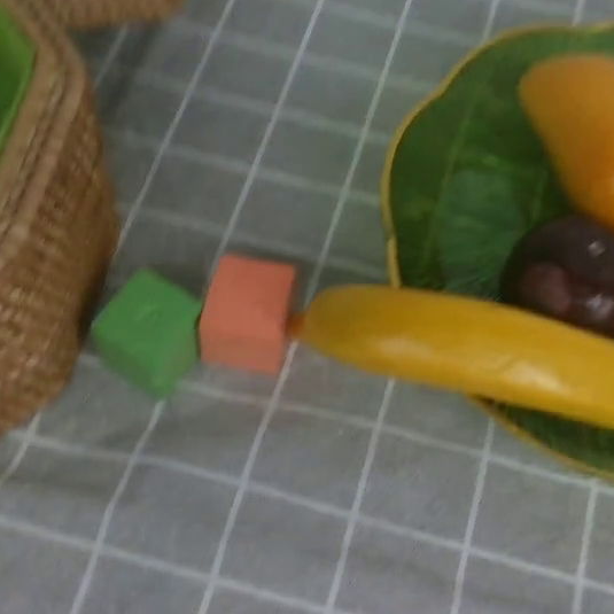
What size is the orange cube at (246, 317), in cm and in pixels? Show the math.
Physical size ≈ 5.1 cm
Edge pixels: (237, 368), (257, 260)
Apparent size = √((257 - 237)² + (368 - 260)²) = 110 px
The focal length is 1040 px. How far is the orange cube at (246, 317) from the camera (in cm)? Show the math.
Depth = focal length · physical size / apparent size = 1040 · 5.1 / 110 = 48.2 cm
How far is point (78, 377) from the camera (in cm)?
48.3
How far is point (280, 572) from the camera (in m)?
0.435
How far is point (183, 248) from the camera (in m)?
0.533
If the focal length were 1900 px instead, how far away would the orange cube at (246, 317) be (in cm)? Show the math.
Depth = focal length · physical size / apparent size = 1900 · 5.1 / 110 = 88.1 cm
